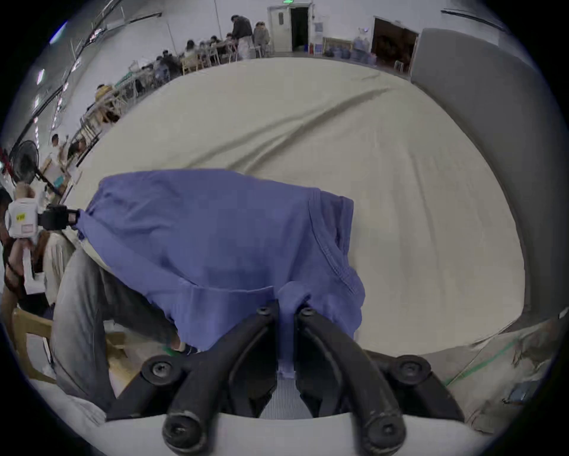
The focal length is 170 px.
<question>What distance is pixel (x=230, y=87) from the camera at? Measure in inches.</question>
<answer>17.2 in.</answer>
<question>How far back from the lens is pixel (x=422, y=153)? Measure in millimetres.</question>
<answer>237 mm.</answer>
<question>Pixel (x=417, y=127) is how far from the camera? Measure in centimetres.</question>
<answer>28.8 cm.</answer>
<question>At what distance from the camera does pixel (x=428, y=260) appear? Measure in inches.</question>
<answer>6.6 in.</answer>
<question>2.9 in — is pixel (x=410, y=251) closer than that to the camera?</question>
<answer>No.</answer>
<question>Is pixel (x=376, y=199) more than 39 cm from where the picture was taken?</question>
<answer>No.</answer>
